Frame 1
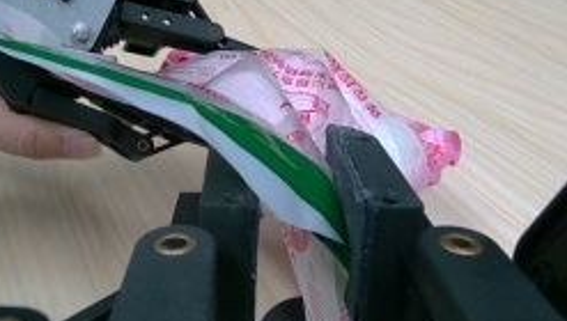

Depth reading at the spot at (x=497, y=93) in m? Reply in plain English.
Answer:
About 0.365 metres.
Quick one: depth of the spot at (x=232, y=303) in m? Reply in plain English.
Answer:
Looks like 0.082 metres.
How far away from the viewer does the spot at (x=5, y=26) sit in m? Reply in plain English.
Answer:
Somewhere near 0.141 metres.
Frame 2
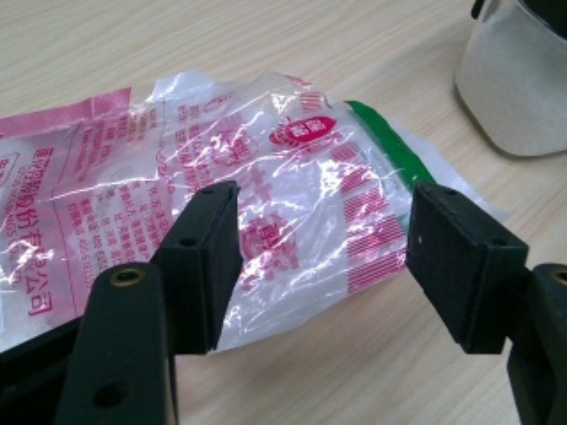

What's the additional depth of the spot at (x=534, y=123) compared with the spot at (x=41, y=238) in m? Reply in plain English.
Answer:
Roughly 0.028 metres.
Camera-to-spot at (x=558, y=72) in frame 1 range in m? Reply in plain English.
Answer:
Looks like 0.377 metres.
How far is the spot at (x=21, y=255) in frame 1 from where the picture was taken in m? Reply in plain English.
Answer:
0.289 metres from the camera.
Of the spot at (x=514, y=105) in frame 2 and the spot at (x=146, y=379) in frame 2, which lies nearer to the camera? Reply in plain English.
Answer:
The spot at (x=146, y=379) in frame 2 is nearer the lens.
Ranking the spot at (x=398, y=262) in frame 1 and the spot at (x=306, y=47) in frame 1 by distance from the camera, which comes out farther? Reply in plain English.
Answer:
The spot at (x=306, y=47) in frame 1, I'd say.
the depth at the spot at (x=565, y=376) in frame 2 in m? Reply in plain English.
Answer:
Its depth is about 0.054 metres.
